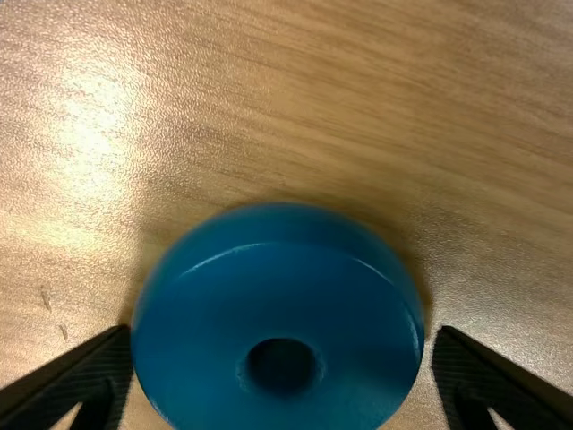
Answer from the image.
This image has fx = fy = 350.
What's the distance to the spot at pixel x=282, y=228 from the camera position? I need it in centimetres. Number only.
6.7
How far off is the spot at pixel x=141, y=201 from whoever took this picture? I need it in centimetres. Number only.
8.1
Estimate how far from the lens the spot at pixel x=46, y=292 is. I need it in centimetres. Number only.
8.9
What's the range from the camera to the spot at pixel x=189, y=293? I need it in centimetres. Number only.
6.7
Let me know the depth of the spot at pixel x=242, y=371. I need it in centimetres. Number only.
7.5
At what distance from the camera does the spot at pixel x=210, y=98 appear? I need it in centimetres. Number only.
7.3
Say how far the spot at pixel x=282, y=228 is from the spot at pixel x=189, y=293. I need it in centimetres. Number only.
2.2
